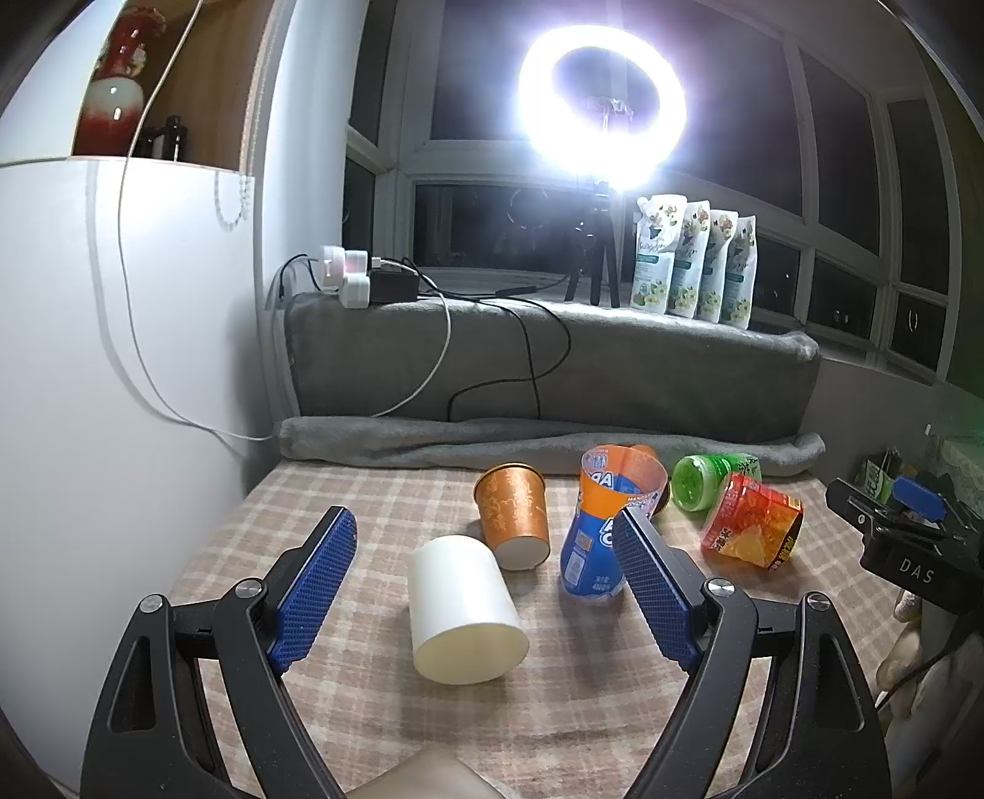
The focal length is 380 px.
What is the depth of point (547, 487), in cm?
45.0
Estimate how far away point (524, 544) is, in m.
0.304
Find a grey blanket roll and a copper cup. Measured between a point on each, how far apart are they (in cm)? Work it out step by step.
Grey blanket roll: at (555, 447), depth ≈ 46.3 cm
Copper cup: at (510, 498), depth ≈ 32.9 cm
Gap in the image plane ≈ 7.1 cm
Depth gap = 46.3 - 32.9 = 13.4 cm
Total distance = sqrt(gap in the image plane^2 + depth gap^2) = sqrt(7.1^2 + 13.4^2) = 15.2 cm
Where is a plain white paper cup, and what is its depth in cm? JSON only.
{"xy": [466, 630], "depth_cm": 19.1}
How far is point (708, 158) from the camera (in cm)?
96.3
